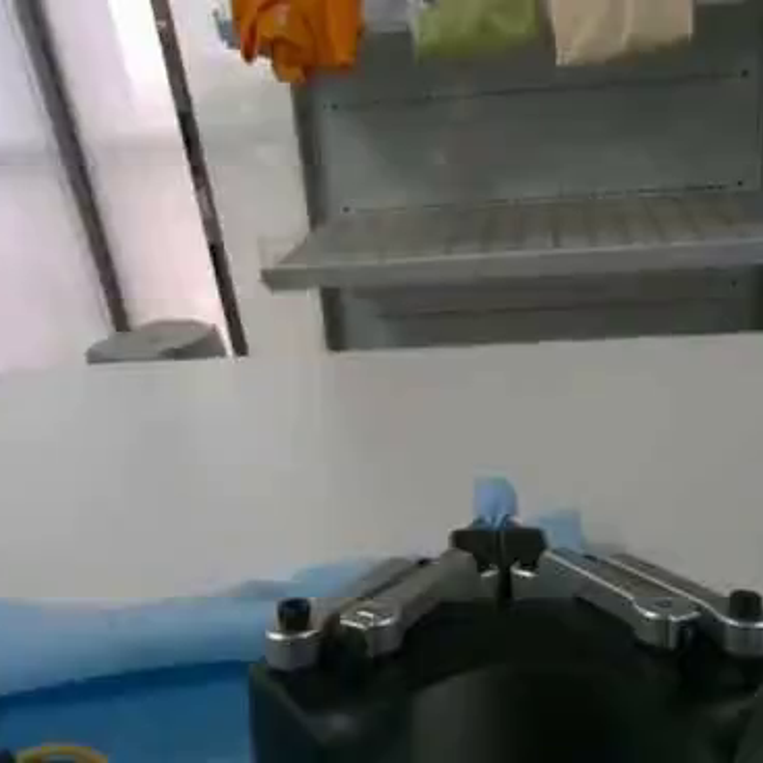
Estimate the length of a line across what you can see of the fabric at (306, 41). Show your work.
Physical size ≈ 17.1 cm
Endpoints: (241, 41), (357, 41)
Apparent size = 357 - 241 = 116 px
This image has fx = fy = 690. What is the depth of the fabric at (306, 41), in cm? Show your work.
Depth = focal length · physical size / apparent size = 690 · 17.1 / 116 = 101.7 cm
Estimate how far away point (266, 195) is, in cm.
163.9
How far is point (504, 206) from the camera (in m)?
1.356
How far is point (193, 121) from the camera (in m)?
0.931
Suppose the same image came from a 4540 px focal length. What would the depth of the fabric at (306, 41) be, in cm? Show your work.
Depth = focal length · physical size / apparent size = 4540 · 17.1 / 116 = 669.3 cm
